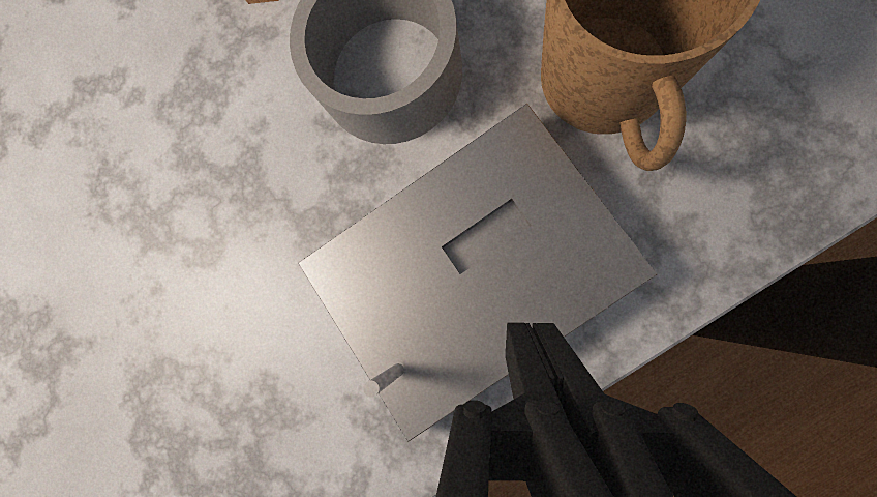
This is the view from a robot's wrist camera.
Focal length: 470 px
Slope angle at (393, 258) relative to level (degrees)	0 deg
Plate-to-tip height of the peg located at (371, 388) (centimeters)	5.5 cm
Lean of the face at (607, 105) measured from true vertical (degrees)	3 deg
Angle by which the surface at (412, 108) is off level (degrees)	89 deg
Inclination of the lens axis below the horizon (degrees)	81 deg
